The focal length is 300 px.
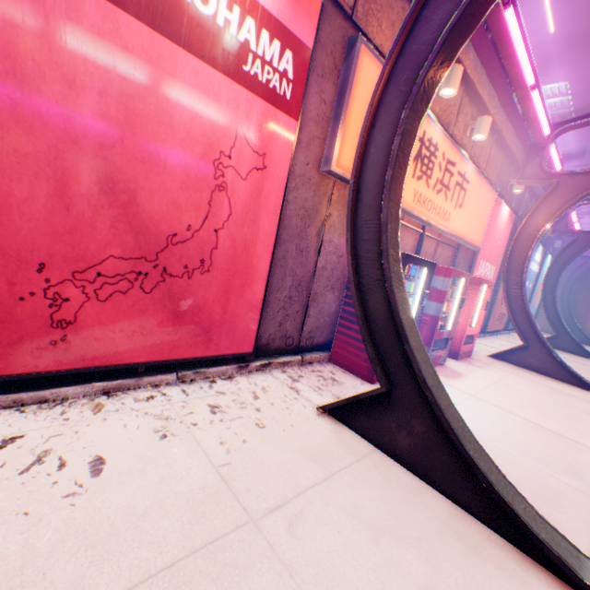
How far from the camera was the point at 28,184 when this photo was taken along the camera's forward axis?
2164mm

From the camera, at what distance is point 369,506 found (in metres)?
2.19

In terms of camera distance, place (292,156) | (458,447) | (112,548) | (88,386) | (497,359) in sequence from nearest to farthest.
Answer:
(112,548), (458,447), (88,386), (292,156), (497,359)

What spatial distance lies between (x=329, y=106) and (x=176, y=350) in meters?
3.73

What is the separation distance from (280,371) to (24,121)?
11.9ft

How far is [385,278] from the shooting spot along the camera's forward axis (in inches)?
113

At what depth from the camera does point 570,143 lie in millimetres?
21969

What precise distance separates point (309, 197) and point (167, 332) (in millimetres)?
2586

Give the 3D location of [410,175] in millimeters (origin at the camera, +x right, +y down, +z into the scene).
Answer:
(2048, -2114, 5223)

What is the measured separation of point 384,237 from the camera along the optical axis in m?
2.91

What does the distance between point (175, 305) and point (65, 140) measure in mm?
1628

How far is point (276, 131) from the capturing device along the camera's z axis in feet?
11.2

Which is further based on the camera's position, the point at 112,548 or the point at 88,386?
the point at 88,386

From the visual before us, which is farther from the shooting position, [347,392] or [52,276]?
[347,392]

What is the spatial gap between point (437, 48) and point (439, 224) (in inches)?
169

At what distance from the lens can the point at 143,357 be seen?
9.93ft

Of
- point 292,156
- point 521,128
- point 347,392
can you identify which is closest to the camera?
point 292,156

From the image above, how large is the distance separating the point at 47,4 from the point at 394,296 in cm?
340

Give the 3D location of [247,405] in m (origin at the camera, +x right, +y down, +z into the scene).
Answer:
(-0.52, 1.20, 3.21)

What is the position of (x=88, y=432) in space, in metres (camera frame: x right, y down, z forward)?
(-1.63, 1.09, 2.33)

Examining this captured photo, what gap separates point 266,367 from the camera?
13.8 ft

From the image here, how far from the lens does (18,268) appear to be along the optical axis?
7.35 feet

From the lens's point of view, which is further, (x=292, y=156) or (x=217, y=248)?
(x=292, y=156)
